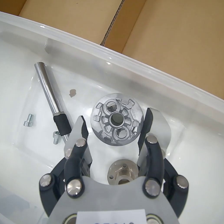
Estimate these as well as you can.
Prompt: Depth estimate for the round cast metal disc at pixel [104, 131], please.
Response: 109 mm

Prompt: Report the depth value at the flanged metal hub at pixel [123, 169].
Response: 168 mm

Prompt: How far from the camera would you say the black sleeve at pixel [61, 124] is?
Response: 170 mm

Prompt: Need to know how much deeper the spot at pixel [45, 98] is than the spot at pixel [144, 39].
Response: 29 mm

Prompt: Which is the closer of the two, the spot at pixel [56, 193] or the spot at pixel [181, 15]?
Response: the spot at pixel [56, 193]

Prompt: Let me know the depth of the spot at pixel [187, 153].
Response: 162 mm

